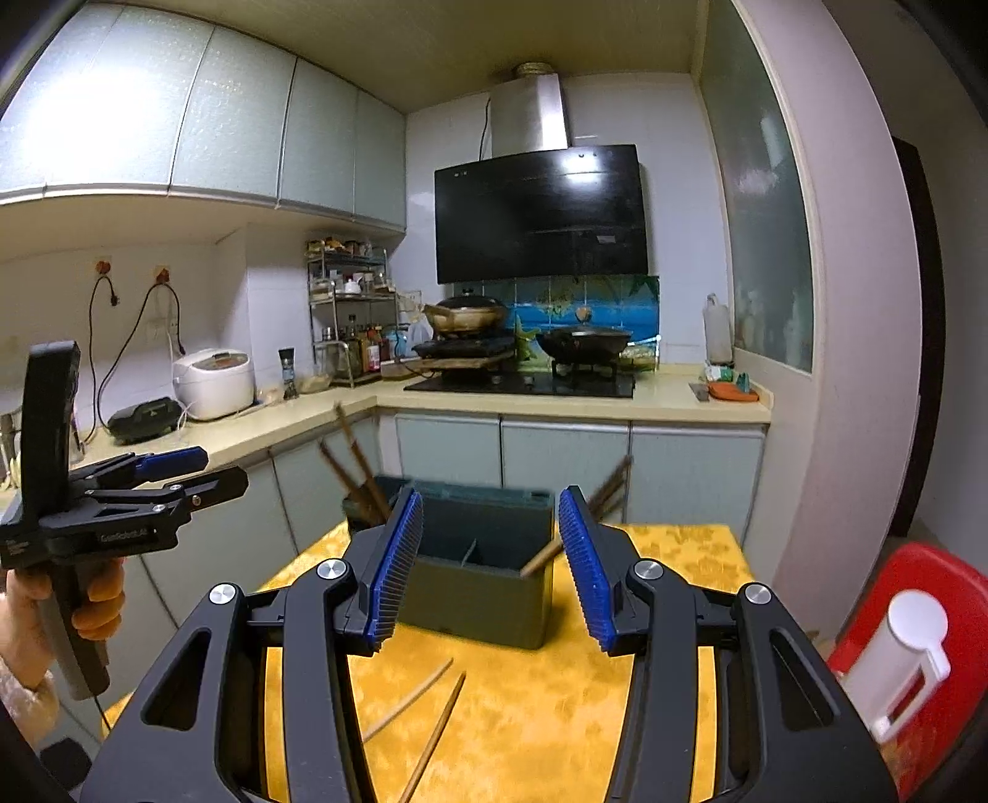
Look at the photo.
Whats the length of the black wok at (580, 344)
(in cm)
27.6
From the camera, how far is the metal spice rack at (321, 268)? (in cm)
134.0
